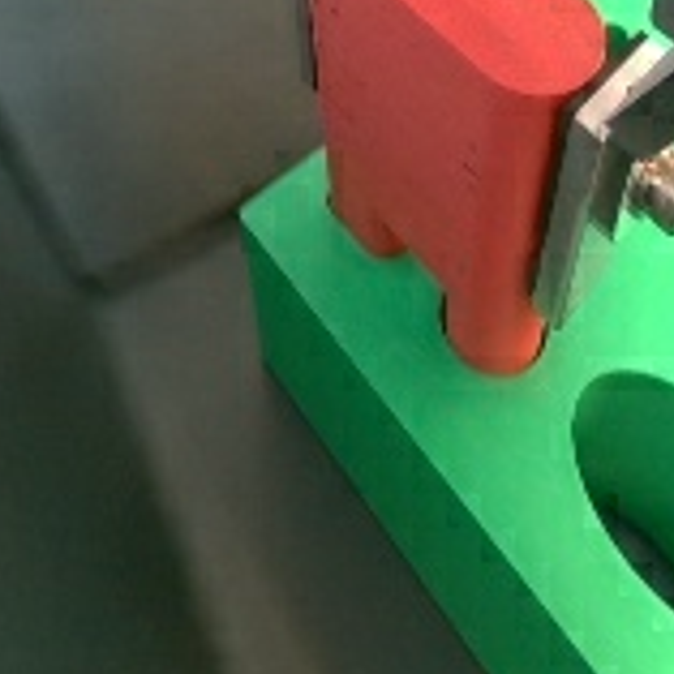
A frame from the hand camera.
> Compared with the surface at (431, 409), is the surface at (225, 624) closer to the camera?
No
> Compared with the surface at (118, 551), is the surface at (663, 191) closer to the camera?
Yes
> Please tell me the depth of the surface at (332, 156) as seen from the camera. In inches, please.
6.6
